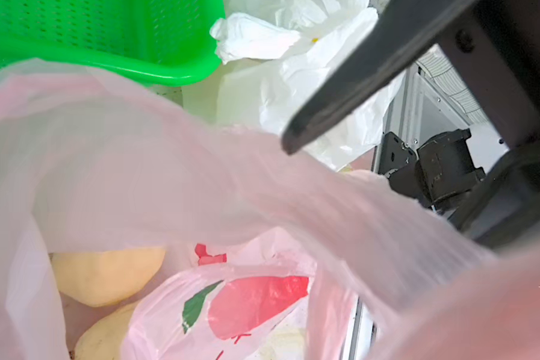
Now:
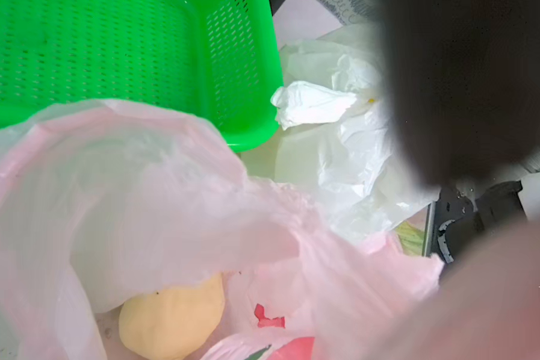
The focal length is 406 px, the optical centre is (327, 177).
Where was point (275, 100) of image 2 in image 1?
[214, 32]
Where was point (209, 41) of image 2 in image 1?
out of view
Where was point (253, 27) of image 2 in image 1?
out of view
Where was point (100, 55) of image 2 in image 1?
out of view
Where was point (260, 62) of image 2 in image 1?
out of view
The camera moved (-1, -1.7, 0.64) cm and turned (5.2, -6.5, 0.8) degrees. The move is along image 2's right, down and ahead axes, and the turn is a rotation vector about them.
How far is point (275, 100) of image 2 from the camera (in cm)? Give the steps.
Match in image 1: (214, 32)
Lens distortion: small, but non-square pixels can throw off triangulation
Depth ~ 31.5 cm
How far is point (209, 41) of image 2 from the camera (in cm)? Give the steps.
Match in image 1: out of view, so can't triangulate
Depth ~ 45.3 cm
